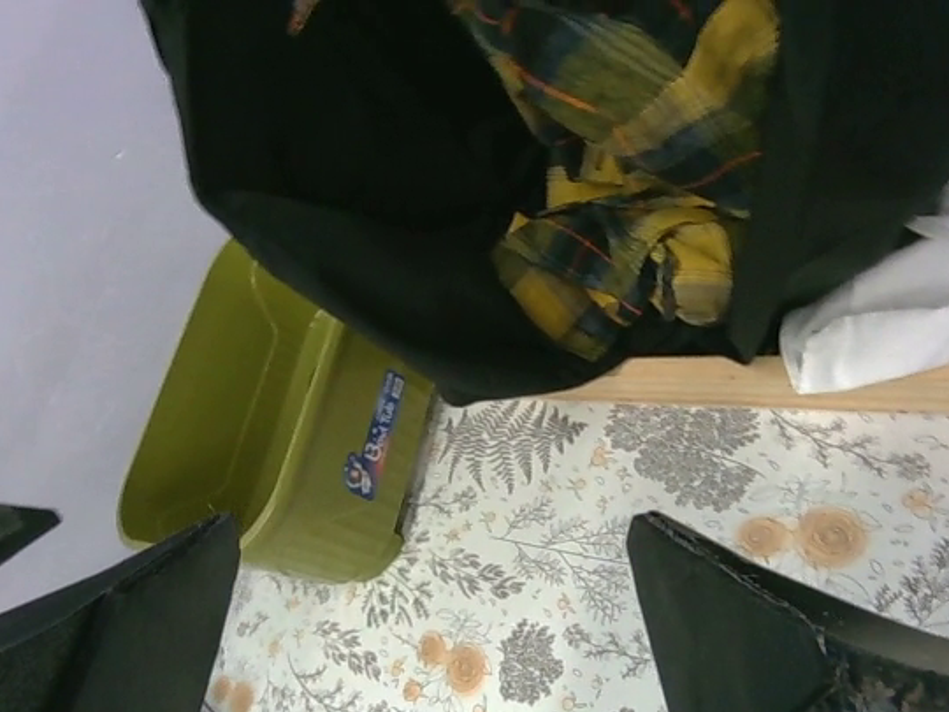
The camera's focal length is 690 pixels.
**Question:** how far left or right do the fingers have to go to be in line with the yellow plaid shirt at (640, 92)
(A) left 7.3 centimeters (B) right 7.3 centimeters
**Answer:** B

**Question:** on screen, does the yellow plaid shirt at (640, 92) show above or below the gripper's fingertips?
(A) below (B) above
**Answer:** B

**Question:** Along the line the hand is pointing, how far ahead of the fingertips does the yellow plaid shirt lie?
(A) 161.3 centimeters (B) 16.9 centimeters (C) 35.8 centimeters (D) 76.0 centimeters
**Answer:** B

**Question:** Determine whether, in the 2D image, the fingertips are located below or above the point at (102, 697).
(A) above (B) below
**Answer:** A

